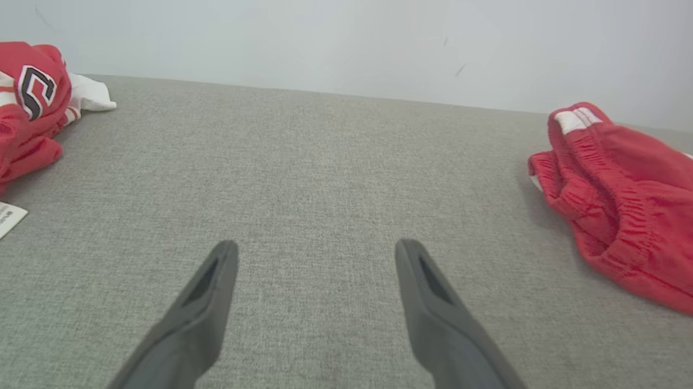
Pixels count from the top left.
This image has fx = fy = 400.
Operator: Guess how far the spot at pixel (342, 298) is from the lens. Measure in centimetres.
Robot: Looks like 18.8 centimetres.
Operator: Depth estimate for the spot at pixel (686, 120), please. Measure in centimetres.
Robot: Depth: 69.7 centimetres.
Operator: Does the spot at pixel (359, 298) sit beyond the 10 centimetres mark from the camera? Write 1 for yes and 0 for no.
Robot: 1
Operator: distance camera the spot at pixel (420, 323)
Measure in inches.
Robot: 3.3 inches or so.
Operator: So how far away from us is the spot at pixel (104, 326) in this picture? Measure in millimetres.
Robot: Approximately 158 millimetres.
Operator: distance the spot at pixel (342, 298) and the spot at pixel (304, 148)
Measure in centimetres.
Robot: ~14.5 centimetres
